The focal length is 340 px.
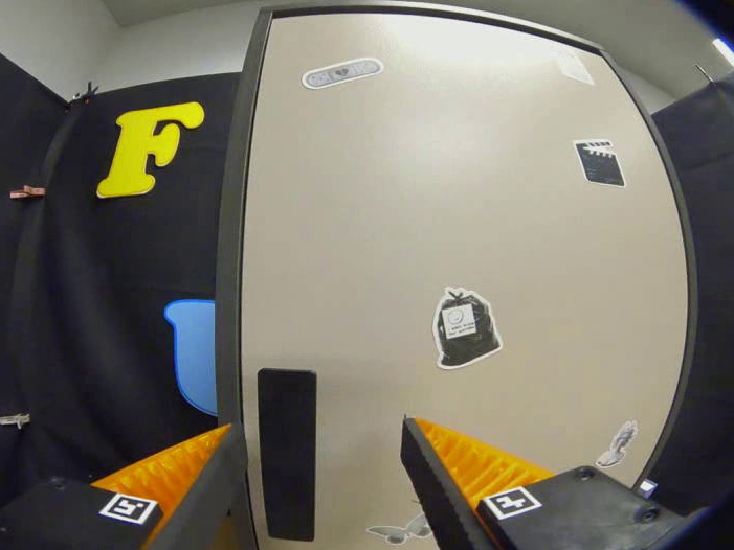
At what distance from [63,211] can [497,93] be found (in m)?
1.00

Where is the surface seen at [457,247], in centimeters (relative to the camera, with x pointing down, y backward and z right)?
(-2.0, -21.0, 5.8)

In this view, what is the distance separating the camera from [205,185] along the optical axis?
78.4 cm

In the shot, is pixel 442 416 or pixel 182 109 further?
pixel 182 109

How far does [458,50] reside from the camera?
0.23m

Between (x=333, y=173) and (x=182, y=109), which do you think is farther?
(x=182, y=109)

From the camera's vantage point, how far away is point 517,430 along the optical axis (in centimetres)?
19.8

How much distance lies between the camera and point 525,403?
20.0cm

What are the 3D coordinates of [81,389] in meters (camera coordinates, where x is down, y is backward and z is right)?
(0.340, -0.573, -0.710)

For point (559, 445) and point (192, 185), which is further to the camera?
point (192, 185)

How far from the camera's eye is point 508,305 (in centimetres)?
20.7

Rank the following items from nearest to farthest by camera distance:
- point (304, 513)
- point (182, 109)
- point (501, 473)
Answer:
point (501, 473) < point (304, 513) < point (182, 109)

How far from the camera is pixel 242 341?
0.19 meters

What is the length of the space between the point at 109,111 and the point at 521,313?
3.849 ft

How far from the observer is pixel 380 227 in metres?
0.21

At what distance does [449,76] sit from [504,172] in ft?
0.34

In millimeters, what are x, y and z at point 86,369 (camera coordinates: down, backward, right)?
(278, -591, -691)

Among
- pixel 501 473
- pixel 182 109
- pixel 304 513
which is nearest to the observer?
pixel 501 473

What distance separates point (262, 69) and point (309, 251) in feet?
0.61

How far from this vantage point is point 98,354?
61.6 cm

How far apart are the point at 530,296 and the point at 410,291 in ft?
0.27

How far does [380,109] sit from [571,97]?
18.8 cm

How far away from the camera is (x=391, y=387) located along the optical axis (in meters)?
0.20
